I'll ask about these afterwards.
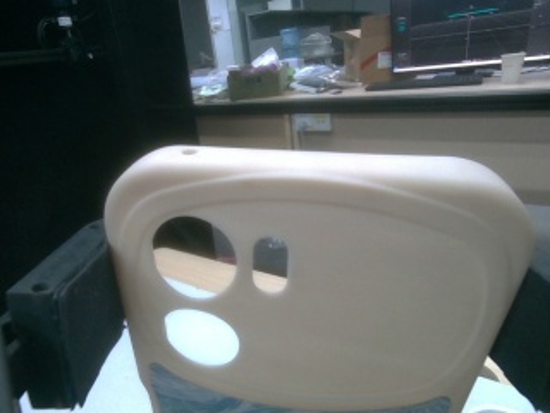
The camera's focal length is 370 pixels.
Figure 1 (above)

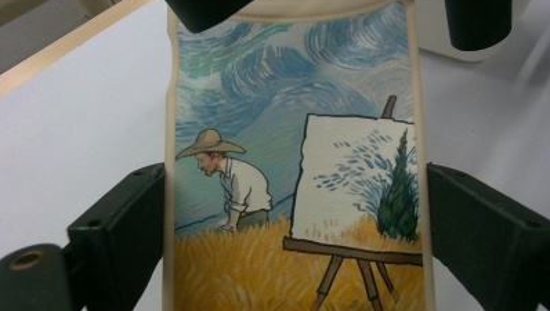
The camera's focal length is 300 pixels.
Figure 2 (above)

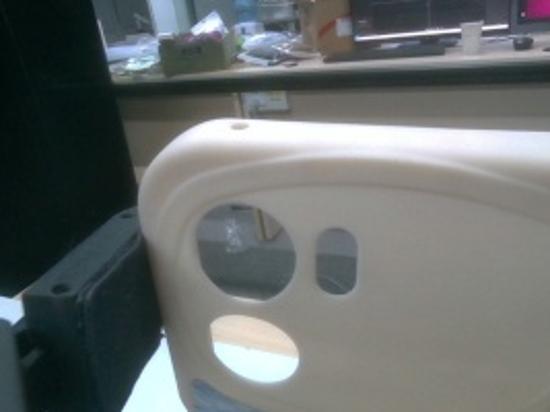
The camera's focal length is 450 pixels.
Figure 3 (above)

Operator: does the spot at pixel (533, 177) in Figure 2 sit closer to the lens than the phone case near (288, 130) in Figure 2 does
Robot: nope
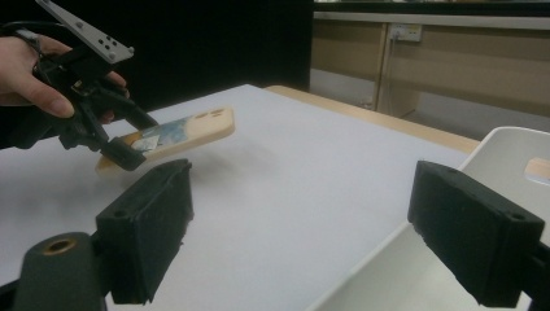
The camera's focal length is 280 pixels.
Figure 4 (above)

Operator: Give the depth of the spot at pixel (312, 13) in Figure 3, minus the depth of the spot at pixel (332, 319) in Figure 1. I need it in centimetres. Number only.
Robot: 171
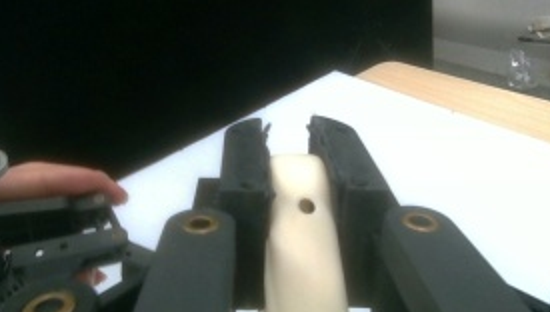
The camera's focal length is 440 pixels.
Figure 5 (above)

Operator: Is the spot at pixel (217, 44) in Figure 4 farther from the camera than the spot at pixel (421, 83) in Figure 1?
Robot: nope
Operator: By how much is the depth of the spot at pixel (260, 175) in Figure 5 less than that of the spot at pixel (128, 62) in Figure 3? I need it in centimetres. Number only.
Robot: 195
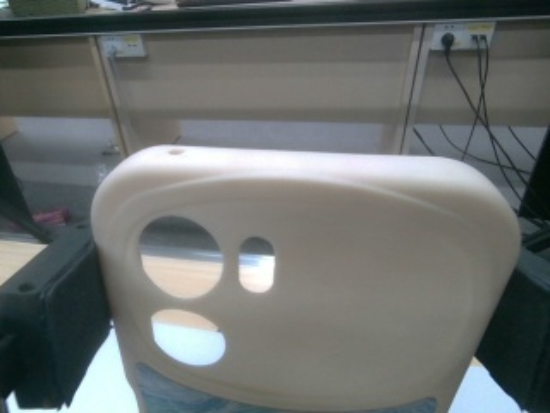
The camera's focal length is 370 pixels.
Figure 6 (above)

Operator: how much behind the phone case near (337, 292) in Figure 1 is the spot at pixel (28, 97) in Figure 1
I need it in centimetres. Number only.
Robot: 108
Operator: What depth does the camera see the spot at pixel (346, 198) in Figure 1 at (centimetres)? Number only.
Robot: 7
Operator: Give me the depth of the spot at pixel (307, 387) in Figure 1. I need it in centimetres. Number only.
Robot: 8
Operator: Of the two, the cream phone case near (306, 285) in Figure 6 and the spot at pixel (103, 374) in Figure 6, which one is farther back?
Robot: spot at pixel (103, 374) in Figure 6
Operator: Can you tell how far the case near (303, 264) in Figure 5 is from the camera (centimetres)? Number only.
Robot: 7
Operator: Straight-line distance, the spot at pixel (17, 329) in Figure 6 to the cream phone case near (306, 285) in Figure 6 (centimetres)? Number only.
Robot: 5
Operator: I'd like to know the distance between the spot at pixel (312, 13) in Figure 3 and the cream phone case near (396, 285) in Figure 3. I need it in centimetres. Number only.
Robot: 189
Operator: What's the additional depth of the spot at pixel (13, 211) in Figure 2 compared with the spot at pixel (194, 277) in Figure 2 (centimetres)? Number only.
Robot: 15
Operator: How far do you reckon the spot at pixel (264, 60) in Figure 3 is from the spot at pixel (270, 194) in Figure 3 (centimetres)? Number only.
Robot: 177
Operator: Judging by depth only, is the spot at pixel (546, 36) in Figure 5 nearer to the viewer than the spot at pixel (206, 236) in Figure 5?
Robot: nope
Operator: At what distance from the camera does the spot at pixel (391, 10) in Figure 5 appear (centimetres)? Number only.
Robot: 145
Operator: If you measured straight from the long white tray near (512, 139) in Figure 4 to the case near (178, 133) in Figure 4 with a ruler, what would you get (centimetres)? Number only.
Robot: 33
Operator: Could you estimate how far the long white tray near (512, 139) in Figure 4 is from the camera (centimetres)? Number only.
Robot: 23
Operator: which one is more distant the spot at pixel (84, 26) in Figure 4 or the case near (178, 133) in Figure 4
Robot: case near (178, 133) in Figure 4
